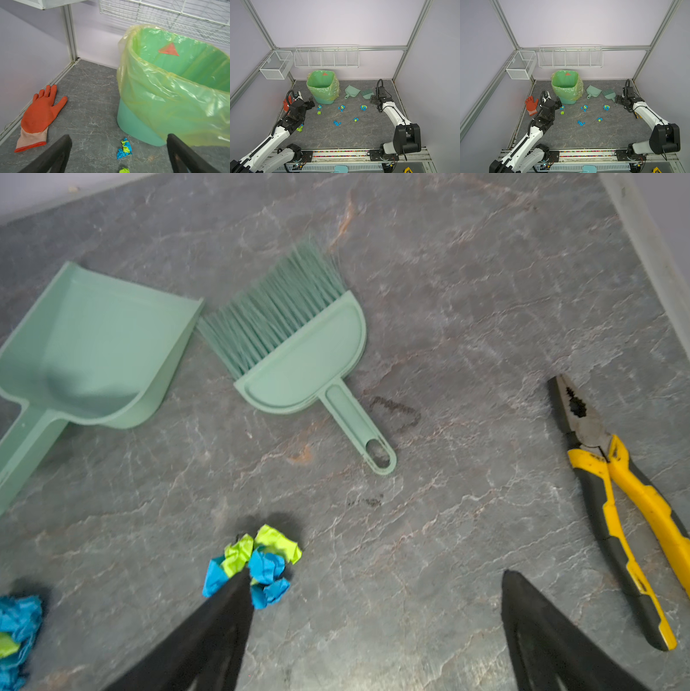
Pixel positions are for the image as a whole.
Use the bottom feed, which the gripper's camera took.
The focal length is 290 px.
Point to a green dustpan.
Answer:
(87, 352)

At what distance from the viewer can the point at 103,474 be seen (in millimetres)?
270

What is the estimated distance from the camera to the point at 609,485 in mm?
178

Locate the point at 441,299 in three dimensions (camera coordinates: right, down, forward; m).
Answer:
(0.083, -0.105, 0.236)

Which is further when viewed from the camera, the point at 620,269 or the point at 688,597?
the point at 620,269

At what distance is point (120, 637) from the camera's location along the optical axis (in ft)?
0.81

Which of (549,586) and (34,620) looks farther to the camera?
(34,620)

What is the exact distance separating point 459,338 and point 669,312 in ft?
0.55

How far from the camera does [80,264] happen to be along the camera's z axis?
0.31m

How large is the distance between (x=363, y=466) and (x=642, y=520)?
202mm

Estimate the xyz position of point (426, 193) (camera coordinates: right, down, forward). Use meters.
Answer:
(0.076, -0.205, 0.253)

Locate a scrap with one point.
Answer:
(256, 563)

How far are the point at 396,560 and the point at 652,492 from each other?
0.18m

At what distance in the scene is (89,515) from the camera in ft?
0.87

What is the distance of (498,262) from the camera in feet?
0.76

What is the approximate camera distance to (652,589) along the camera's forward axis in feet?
0.58

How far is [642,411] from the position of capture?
19.4cm

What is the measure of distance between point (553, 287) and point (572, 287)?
0.052ft

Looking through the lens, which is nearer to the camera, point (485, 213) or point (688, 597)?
point (688, 597)
